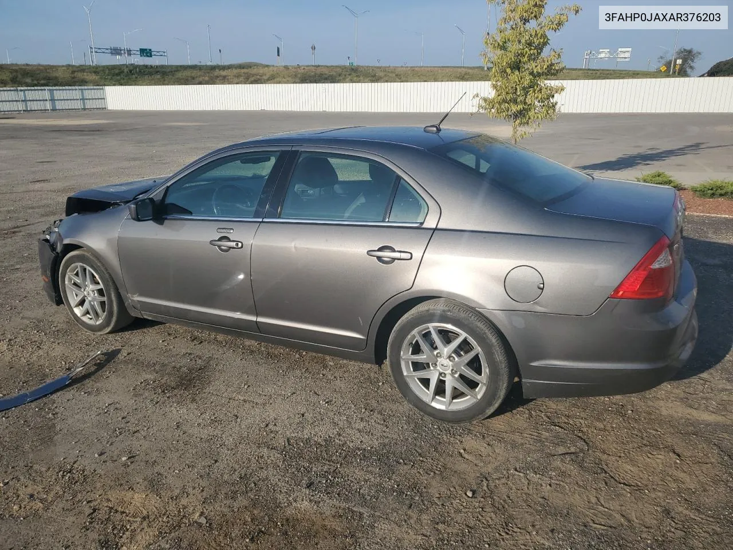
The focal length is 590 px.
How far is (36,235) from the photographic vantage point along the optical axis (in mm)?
8141

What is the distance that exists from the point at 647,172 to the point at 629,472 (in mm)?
11435

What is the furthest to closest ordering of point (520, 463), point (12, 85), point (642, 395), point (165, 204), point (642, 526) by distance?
point (12, 85) → point (165, 204) → point (642, 395) → point (520, 463) → point (642, 526)

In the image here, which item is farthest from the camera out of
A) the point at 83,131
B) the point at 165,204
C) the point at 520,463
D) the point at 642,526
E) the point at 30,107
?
the point at 30,107

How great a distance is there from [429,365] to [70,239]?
317 centimetres

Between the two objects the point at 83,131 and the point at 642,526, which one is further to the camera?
the point at 83,131

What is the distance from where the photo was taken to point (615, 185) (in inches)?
157

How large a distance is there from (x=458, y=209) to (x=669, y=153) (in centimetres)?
1601

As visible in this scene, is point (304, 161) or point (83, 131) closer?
point (304, 161)

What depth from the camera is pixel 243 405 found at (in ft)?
12.3

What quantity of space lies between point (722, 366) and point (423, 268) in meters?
2.27

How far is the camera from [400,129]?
426 cm

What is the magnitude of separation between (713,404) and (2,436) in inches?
166

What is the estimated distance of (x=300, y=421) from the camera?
11.7ft

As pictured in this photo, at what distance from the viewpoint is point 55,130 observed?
2930 cm

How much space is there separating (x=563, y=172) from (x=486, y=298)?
4.72ft

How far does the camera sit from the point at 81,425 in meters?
3.55

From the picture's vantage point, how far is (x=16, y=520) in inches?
109

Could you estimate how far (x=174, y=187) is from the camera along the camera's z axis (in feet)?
14.5

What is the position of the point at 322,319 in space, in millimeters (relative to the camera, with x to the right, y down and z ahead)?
(-282, 282, 3764)

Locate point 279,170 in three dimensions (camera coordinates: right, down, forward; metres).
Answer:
(-0.59, -0.71, 4.01)

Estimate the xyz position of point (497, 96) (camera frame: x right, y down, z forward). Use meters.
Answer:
(2.64, -3.59, 11.90)

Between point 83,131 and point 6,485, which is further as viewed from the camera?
point 83,131
